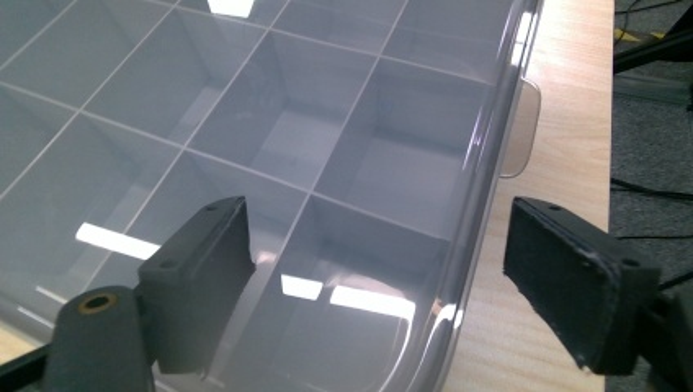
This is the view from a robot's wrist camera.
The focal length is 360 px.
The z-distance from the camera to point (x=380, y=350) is 6 in.
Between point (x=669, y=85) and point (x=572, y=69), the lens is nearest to point (x=572, y=69).
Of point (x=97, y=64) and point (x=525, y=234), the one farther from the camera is point (x=97, y=64).
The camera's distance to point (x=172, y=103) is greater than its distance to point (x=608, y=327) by 6 in.
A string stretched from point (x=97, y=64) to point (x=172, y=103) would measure 2 in.
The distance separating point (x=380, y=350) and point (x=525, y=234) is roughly 4 in.
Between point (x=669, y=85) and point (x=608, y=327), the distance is 52 in.
